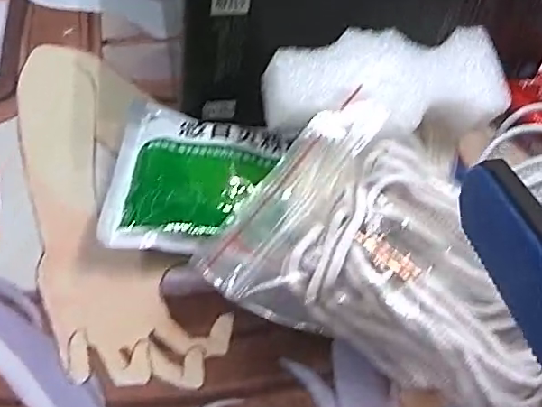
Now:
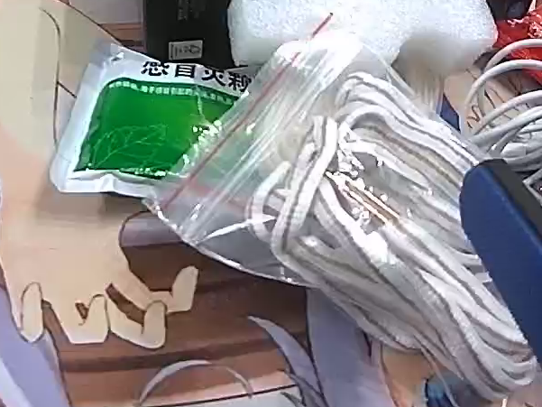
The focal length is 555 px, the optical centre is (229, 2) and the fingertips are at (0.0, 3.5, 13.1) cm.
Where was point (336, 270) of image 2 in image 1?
[362, 319]
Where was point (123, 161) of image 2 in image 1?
[164, 219]
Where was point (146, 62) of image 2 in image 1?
[183, 123]
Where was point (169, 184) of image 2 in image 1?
[213, 244]
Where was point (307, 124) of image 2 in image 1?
[339, 189]
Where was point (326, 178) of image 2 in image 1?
[356, 240]
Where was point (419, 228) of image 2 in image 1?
[438, 283]
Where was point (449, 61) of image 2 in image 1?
[466, 124]
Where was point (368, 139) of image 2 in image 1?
[394, 204]
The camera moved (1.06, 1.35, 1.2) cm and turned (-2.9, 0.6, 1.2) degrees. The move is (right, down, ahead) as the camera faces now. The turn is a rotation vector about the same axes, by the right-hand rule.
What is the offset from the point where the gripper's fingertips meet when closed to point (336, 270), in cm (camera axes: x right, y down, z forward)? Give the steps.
Same point in image 1: (362, 319)
Lens distortion: too large to triangulate
Estimated depth: about 12.0 cm
Right of the camera: about 2.6 cm
Down from the camera: about 6.4 cm
Offset = (right, down, depth) - fingertips = (2.6, 6.4, 12.0) - (0.0, 3.5, 13.1) = (2.6, 2.9, -1.1) cm
Between the fingers? no
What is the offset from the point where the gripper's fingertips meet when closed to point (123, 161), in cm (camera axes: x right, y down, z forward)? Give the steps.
Same point in image 1: (164, 219)
Lens distortion: significant, but it mostly cancels in the depth
Without the rotation = (164, 219) rotated by (2.9, -0.6, -1.2) degrees = (164, 189)
Parallax in x = 164 - 123 = 41 px
Pixels from centre = 164 - 229 = -65 px
Depth = (focal length * move right - pixels from centre * move ahead) / parallax = (555 * 1.06 - (-65) * 1.2) / 41 = (588.3 - (-78)) / 41 = 666.3 / 41 = 16.3 cm
Right of the camera: about -3.3 cm
Down from the camera: about 4.9 cm
Offset = (right, down, depth) - fingertips = (-3.3, 4.9, 16.3) - (0.0, 3.5, 13.1) = (-3.3, 1.4, 3.2) cm
Between the fingers? no
